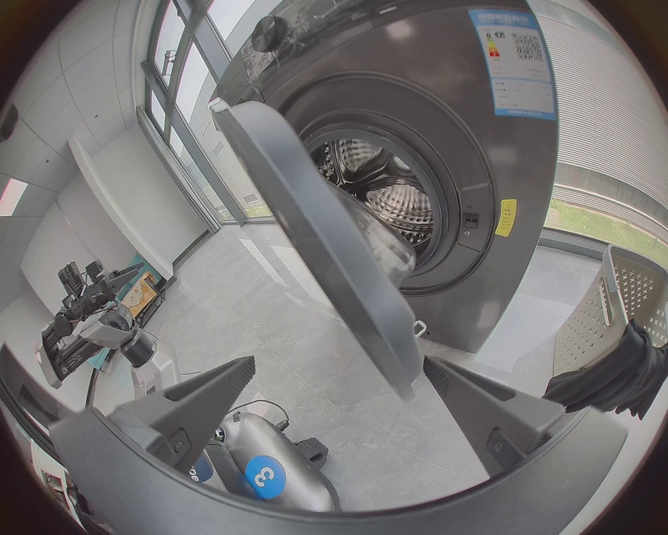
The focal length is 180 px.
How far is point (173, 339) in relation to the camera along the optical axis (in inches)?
45.49

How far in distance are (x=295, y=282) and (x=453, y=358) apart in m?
0.84

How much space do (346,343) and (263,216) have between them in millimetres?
1958

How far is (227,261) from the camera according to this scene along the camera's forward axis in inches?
68.22

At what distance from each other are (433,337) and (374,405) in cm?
27.5

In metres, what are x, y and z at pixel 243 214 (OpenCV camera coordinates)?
(-1.302, -0.764, 2.377)

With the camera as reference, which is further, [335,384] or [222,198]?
[222,198]

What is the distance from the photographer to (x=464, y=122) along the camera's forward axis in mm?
127

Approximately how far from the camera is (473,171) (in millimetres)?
160

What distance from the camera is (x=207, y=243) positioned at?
2764 mm

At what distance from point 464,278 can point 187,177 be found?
153.06 inches

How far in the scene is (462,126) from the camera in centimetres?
13.2

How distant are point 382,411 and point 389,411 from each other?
0.87 inches

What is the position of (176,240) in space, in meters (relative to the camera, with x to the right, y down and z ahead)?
(-2.954, -0.499, 2.699)

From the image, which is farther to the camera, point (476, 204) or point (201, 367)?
point (201, 367)

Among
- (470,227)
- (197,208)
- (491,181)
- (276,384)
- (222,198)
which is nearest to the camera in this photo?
(491,181)

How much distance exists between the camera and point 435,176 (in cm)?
19.7

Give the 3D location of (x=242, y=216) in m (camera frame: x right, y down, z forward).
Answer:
(-1.317, -0.729, 2.378)

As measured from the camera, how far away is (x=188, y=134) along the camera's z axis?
1.56 m

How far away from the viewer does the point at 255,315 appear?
0.96 m

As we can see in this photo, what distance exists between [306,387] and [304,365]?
0.09 metres

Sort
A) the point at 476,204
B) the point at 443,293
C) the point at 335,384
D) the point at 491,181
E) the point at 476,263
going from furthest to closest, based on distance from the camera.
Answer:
the point at 335,384 → the point at 443,293 → the point at 476,263 → the point at 476,204 → the point at 491,181
